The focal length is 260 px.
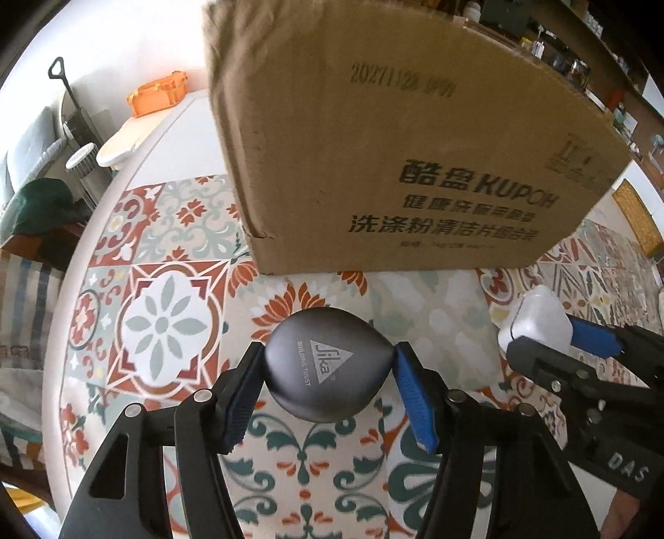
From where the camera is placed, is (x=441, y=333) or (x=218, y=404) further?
(x=441, y=333)

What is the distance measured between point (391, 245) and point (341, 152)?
6.8 cm

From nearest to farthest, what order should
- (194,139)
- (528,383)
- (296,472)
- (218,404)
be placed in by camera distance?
1. (218,404)
2. (296,472)
3. (528,383)
4. (194,139)

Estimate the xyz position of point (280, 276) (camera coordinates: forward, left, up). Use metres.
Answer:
(0.160, 0.031, 0.003)

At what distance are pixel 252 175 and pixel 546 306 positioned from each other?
15.8 cm

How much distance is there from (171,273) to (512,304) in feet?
0.846

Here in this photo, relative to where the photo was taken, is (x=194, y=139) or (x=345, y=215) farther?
(x=194, y=139)

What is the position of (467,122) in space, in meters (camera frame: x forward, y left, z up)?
(0.066, -0.048, 0.055)

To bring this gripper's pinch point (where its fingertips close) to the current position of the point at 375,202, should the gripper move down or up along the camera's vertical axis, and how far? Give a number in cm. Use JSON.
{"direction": "up", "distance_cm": 6.8}

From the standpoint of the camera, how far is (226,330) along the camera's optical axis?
0.465 feet

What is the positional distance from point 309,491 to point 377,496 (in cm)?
3.7

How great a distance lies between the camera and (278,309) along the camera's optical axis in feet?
0.494

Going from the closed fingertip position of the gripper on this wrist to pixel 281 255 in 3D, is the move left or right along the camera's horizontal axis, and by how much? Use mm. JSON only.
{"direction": "left", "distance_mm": 26}

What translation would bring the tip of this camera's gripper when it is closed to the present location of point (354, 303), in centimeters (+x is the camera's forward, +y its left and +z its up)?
(2.5, -1.6, 2.1)

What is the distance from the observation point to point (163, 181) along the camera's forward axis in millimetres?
203

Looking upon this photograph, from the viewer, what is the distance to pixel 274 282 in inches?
6.25

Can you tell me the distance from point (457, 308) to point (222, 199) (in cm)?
20.0

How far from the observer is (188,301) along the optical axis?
0.484 ft

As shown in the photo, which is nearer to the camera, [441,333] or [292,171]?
[292,171]

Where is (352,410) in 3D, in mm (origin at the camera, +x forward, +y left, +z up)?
(99, -10, -55)

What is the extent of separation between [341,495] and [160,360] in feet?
0.430

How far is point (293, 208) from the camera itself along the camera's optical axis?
4.11 inches

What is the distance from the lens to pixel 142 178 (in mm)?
207

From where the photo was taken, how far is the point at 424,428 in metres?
0.068

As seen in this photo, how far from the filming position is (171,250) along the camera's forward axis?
0.542ft

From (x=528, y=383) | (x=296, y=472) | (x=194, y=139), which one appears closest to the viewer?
(x=296, y=472)

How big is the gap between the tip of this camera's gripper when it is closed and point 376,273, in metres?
0.062
